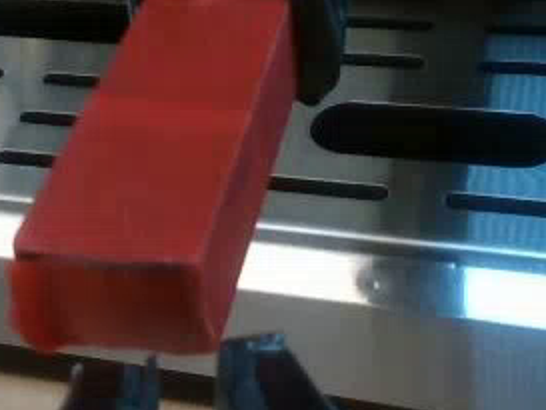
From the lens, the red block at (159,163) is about 5.2 in away.
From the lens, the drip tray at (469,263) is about 10.1 in away.
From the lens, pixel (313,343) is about 10.6 in away.
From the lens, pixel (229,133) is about 5.3 in away.
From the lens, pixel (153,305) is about 5.0 in away.
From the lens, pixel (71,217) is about 5.0 in away.
